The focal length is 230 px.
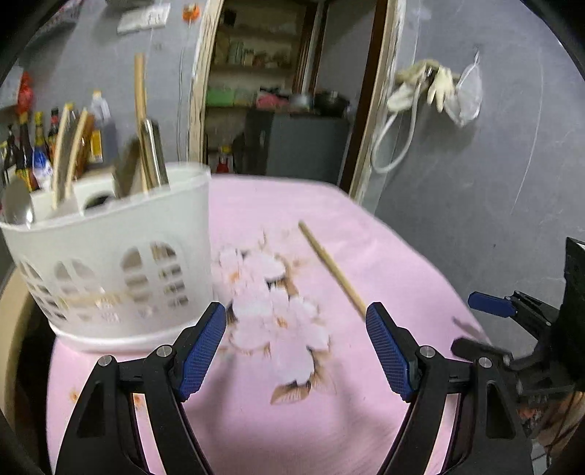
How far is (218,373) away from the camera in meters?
0.142

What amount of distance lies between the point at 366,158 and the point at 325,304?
86.5 centimetres

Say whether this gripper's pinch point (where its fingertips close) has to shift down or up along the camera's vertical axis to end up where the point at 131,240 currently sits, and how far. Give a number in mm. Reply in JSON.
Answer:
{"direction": "up", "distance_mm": 38}

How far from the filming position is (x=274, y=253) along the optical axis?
273 millimetres

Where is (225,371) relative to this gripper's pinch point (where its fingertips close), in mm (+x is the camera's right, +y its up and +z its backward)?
(-51, -59, -14)

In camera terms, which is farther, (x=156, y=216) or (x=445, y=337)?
(x=445, y=337)

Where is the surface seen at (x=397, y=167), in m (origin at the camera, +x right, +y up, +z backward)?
(0.469, 0.357, -0.890)

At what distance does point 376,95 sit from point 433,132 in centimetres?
28.8

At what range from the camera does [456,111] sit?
0.492m

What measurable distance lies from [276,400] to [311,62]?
2133mm

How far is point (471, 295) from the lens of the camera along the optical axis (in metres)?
0.180

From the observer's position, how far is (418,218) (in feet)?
2.693

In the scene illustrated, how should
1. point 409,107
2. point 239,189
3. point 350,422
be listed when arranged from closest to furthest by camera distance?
1. point 350,422
2. point 239,189
3. point 409,107

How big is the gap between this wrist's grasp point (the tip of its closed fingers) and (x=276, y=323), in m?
0.069

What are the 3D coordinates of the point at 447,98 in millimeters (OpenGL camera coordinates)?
(517, 498, -496)

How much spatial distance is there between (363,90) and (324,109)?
37.5 centimetres

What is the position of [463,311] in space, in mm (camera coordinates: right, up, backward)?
(224, -86, -224)

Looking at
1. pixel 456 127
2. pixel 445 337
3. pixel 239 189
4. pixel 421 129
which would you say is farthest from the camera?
pixel 421 129

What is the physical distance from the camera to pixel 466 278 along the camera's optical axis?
0.618 meters

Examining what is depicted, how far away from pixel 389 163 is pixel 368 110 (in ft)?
0.860

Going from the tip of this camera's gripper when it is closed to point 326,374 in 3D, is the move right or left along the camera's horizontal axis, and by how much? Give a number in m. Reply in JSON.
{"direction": "right", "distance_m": 0.026}

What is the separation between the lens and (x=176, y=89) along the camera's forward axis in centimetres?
49.7

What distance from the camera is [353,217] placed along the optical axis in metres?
0.386

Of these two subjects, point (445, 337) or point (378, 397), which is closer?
point (378, 397)

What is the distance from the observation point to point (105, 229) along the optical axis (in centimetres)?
8.3

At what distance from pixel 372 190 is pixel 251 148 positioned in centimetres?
79.7
